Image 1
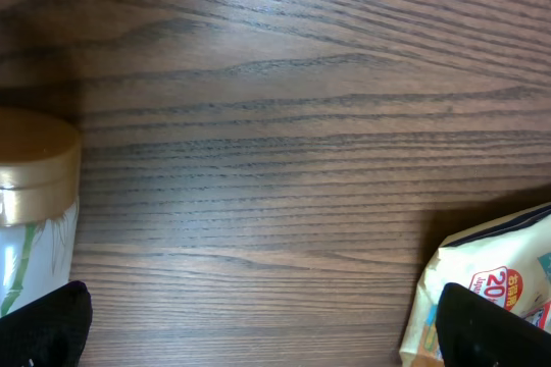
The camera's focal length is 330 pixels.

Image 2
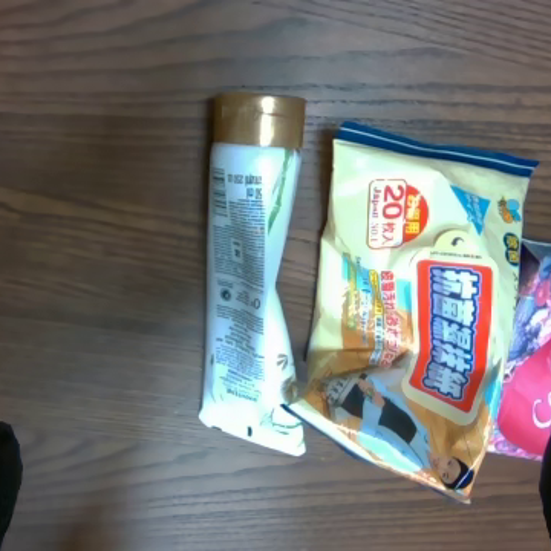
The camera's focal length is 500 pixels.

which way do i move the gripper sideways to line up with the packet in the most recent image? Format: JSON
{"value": "right"}
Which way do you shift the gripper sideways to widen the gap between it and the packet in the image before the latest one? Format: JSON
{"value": "left"}
